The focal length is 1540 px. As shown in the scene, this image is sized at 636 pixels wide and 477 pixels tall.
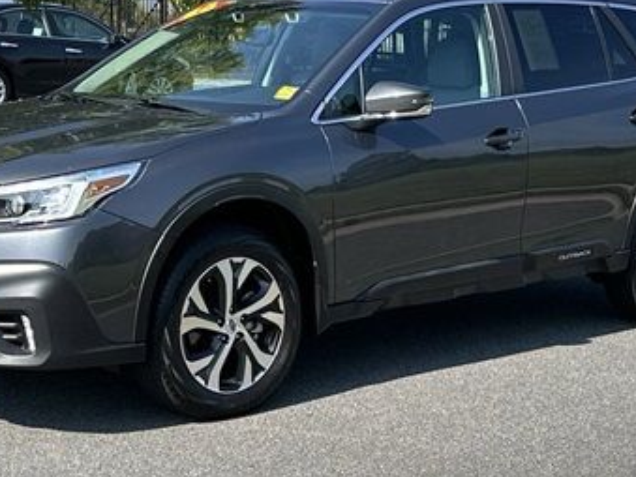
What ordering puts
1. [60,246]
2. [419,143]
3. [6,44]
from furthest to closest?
[6,44]
[419,143]
[60,246]

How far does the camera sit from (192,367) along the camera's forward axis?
19.1 ft

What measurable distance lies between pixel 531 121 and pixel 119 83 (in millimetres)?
1894

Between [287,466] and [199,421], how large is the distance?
64 cm

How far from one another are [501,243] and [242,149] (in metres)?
1.55

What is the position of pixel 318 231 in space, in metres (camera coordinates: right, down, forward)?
(0.00, -0.03, 6.14)

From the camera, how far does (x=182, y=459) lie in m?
5.45

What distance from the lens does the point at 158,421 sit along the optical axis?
19.5 feet

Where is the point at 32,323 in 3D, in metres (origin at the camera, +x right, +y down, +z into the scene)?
(-1.01, 0.30, 5.44)

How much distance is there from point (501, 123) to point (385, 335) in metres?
1.33

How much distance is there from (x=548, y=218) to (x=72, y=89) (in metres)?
2.31

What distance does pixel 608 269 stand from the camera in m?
7.57

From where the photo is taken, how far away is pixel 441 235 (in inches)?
261

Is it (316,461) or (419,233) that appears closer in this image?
(316,461)

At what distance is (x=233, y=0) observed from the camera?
7440 millimetres

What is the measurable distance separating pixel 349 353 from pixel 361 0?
1.63 m

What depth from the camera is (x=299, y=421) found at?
599 cm

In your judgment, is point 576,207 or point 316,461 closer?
point 316,461

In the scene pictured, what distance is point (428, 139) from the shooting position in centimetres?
655

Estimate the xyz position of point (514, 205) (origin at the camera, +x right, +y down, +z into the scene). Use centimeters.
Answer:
(89, -15, 693)

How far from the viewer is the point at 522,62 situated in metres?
7.10

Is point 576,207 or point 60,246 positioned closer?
point 60,246

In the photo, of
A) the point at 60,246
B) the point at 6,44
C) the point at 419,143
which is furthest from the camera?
the point at 6,44
